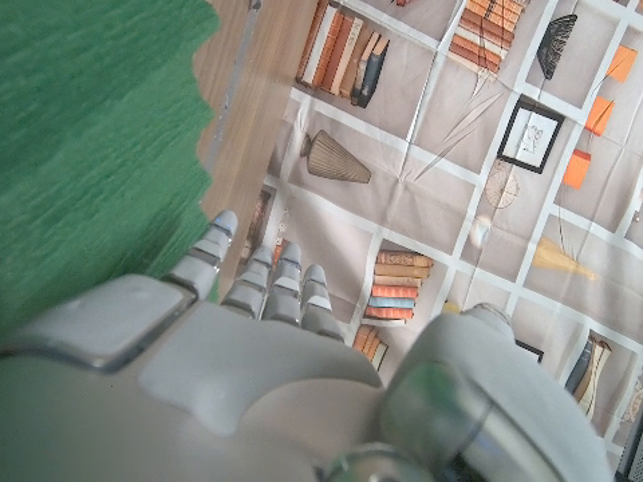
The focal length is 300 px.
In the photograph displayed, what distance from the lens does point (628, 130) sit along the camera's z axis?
56.8 cm

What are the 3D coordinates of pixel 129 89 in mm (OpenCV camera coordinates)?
(-71, -52, 113)

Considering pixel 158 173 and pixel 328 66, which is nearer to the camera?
pixel 158 173

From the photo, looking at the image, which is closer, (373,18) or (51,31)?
(51,31)

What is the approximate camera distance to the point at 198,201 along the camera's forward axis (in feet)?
0.803

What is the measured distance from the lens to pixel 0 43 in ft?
0.273

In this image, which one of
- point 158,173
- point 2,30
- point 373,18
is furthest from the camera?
point 373,18

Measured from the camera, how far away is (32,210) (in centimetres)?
10.3

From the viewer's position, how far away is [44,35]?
93 mm

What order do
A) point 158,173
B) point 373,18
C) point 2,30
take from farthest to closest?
1. point 373,18
2. point 158,173
3. point 2,30

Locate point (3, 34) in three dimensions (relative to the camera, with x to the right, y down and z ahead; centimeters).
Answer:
(-8.7, -5.2, 8.4)

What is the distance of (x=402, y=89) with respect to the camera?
21.34 inches

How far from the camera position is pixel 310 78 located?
532 millimetres

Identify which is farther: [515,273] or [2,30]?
[515,273]

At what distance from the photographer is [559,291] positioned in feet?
1.902

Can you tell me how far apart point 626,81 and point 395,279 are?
546 mm

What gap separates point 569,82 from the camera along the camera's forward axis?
0.558 m

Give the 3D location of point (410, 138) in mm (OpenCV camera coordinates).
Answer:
(162, -171, 548)

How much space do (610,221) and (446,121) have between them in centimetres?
37.2

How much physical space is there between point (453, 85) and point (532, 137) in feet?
0.574

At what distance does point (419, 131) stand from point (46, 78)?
0.543 metres

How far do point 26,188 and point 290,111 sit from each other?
49.0 cm

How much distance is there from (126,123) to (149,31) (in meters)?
0.038
